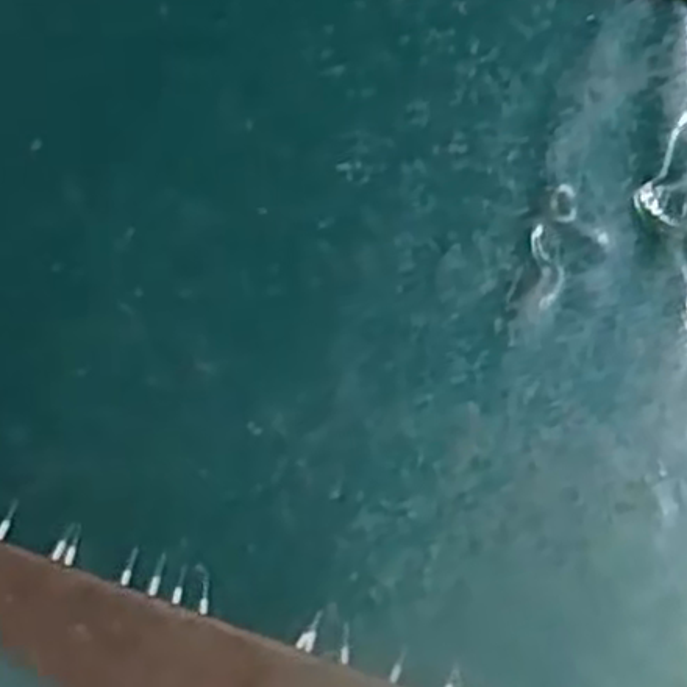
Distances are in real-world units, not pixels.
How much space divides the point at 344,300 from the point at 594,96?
3.28 inches

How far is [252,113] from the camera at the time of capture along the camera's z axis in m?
0.285

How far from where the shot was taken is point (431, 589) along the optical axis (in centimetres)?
24.0

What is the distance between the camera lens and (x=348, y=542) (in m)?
0.244

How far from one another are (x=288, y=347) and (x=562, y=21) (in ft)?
0.371

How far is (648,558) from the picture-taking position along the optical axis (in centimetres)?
23.6

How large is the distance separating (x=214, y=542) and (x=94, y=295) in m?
0.069

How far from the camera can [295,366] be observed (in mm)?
260

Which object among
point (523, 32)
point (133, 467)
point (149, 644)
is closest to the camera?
point (149, 644)

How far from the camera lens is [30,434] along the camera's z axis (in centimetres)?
26.3

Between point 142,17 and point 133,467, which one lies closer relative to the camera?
point 133,467

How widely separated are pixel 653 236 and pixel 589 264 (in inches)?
0.68

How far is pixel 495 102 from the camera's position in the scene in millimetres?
279

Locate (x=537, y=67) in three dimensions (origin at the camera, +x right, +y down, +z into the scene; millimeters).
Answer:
(51, -72, 280)

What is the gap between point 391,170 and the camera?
27.4cm

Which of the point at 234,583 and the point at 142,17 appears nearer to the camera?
the point at 234,583

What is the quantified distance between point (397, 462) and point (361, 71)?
0.105 m

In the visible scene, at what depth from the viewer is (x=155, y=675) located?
0.733 ft

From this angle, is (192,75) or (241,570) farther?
(192,75)

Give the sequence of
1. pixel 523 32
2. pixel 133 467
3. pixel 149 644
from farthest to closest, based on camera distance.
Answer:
pixel 523 32 > pixel 133 467 > pixel 149 644

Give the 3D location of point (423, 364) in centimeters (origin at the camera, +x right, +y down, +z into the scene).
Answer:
(1.9, 0.5, 25.7)

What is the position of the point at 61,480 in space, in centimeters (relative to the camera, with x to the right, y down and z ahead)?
(-6.3, 3.0, 25.8)
